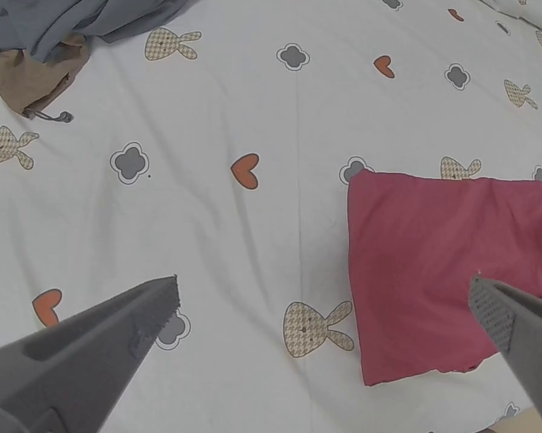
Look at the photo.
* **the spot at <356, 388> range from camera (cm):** 33.9
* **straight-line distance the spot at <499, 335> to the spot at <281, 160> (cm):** 32.6
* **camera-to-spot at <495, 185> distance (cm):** 34.1
